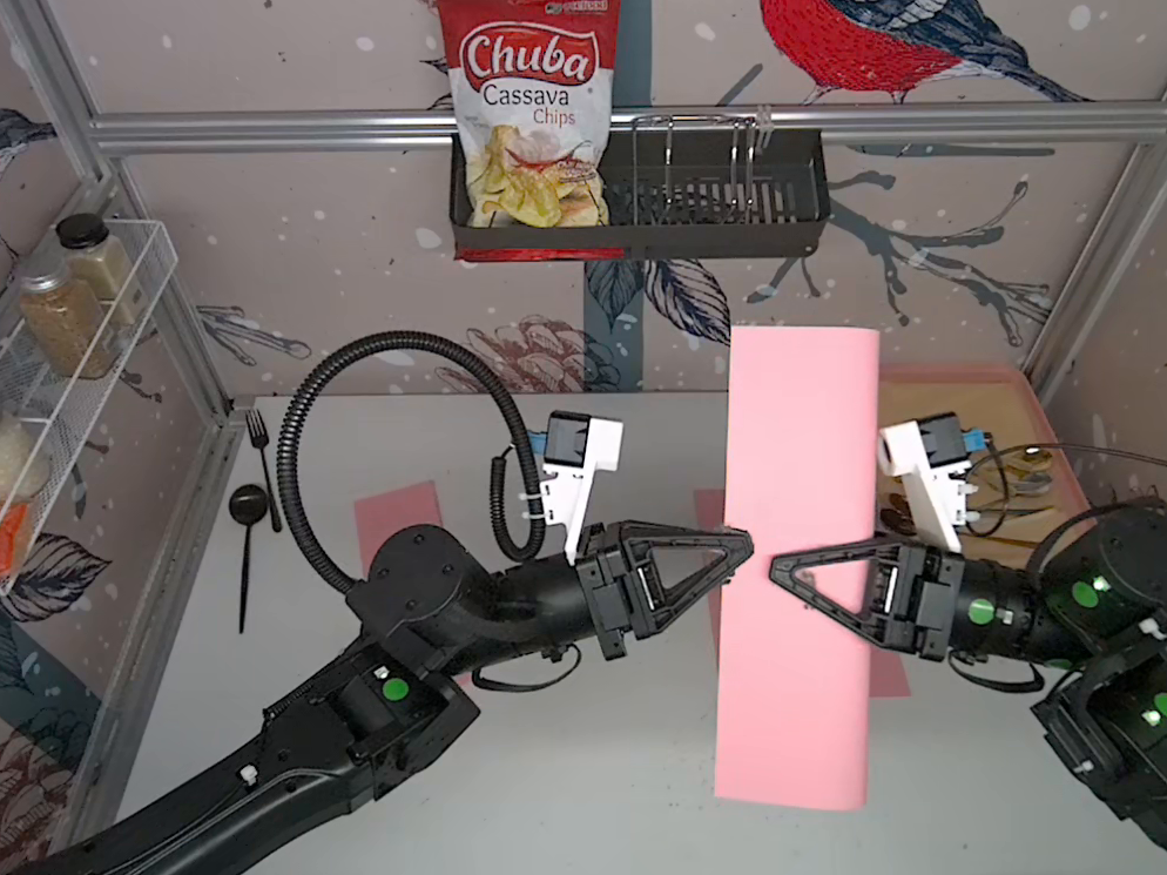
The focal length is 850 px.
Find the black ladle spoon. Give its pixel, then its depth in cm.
(249, 504), 110.2 cm
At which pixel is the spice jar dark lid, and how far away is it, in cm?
(99, 258), 81.6 cm
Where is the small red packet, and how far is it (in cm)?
(6, 527), 68.0 cm
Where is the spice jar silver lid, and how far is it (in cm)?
(61, 314), 76.2 cm
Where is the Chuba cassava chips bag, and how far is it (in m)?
(530, 73), 0.831 m
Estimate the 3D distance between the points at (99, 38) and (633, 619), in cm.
84.6
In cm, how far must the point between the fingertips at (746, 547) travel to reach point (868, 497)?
8.1
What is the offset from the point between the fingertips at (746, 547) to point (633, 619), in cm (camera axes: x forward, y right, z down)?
-1.4, -7.1, 4.2
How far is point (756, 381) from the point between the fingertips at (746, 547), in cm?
10.5
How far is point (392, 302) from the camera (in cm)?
117.1
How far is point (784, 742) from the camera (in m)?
0.540
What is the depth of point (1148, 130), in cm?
94.5
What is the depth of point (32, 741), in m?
0.869
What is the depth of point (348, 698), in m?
0.521
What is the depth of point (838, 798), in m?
0.539
